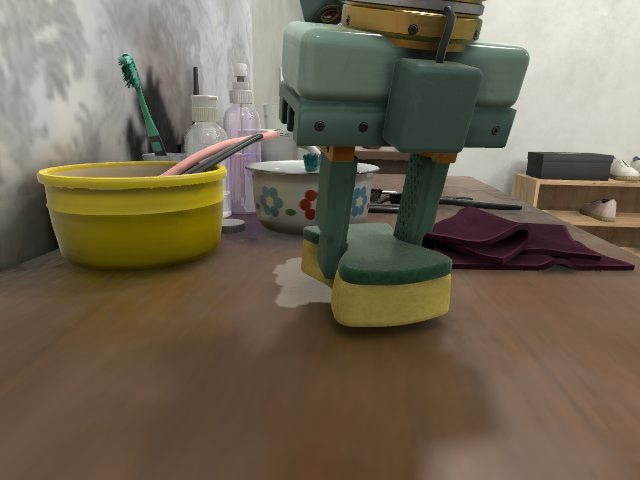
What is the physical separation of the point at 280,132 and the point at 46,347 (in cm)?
31.2

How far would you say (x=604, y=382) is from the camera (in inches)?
7.31

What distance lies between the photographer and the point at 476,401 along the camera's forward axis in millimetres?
171

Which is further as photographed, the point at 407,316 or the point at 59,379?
the point at 407,316

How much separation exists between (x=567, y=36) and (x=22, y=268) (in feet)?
8.34

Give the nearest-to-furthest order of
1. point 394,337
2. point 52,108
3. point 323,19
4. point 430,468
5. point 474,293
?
point 430,468 → point 394,337 → point 323,19 → point 474,293 → point 52,108

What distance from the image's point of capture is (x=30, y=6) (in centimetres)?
32.8

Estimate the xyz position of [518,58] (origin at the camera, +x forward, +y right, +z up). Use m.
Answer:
(0.196, 0.092, 0.084)

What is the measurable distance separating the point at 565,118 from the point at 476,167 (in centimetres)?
49.8

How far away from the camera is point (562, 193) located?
2288 mm

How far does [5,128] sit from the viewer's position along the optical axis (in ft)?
1.01

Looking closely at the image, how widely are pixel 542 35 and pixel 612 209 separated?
0.93 metres

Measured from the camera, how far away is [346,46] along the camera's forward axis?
0.17 metres

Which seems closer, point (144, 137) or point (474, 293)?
point (474, 293)

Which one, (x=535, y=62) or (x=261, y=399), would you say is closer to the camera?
(x=261, y=399)

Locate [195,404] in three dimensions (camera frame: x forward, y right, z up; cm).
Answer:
(16.7, -4.9, -6.4)

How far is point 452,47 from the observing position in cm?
18.2

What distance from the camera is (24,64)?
1.064 feet

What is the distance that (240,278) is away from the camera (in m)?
0.30

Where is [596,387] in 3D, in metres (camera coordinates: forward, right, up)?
(0.182, 0.118, -0.063)

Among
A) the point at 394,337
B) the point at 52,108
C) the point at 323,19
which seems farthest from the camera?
the point at 52,108

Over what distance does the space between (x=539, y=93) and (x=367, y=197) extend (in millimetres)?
2196
